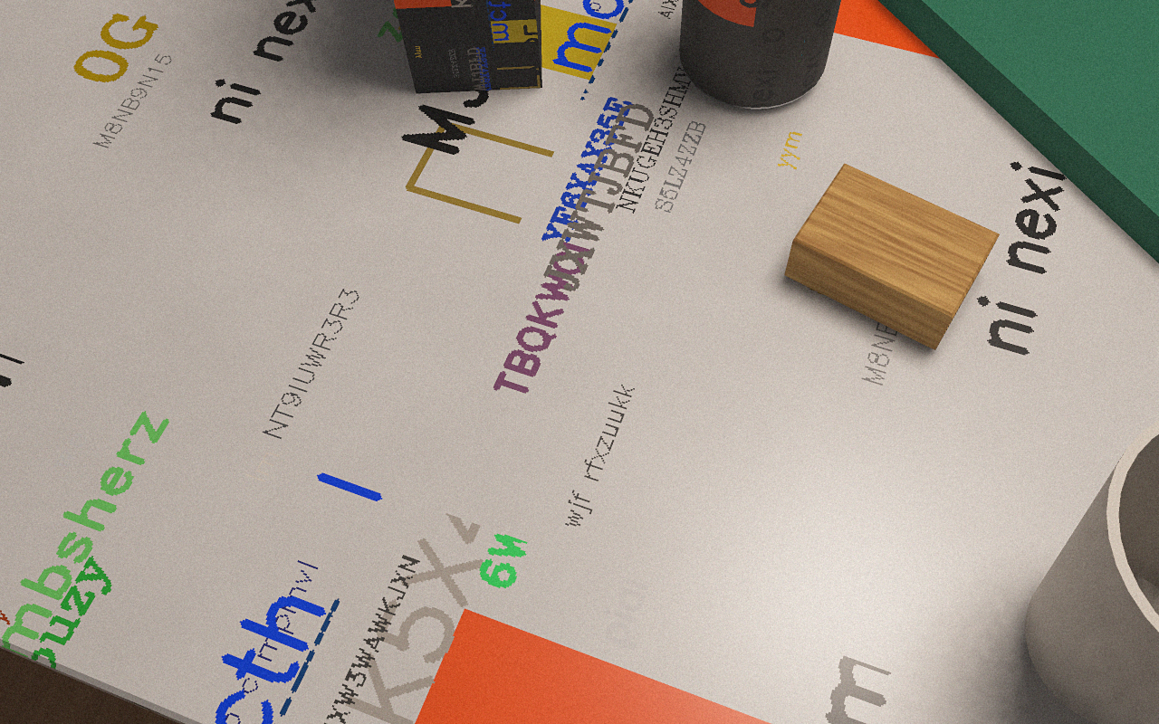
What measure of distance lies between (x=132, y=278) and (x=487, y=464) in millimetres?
173

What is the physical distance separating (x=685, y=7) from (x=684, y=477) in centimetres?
20.1

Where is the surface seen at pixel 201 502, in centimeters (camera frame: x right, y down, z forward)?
(-13.9, 5.2, 39.9)

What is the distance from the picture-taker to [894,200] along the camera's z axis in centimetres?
42.1

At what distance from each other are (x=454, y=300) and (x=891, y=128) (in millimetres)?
204

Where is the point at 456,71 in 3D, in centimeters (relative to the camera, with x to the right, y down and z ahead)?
(-5.4, -12.8, 47.7)

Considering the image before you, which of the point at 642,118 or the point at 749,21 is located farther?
the point at 642,118

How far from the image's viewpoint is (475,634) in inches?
14.69

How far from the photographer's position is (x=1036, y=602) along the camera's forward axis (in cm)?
35.6

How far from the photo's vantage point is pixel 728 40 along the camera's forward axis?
44.3cm

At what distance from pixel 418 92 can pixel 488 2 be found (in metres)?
0.063

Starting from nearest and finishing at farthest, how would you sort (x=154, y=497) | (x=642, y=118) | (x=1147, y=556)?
(x=1147, y=556), (x=154, y=497), (x=642, y=118)

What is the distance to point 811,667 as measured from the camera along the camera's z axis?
364 mm

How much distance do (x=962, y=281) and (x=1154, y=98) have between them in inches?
6.01

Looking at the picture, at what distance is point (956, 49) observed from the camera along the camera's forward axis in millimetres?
477

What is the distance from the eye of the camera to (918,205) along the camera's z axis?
41.9cm

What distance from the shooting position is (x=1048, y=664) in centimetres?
34.8

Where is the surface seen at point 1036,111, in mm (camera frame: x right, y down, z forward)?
(191, -104, 453)

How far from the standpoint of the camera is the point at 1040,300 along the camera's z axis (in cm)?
42.9

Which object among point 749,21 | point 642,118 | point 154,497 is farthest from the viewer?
point 642,118

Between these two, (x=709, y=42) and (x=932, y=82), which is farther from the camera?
(x=932, y=82)

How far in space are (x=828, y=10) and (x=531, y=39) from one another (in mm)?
123

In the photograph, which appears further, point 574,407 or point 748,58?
point 748,58
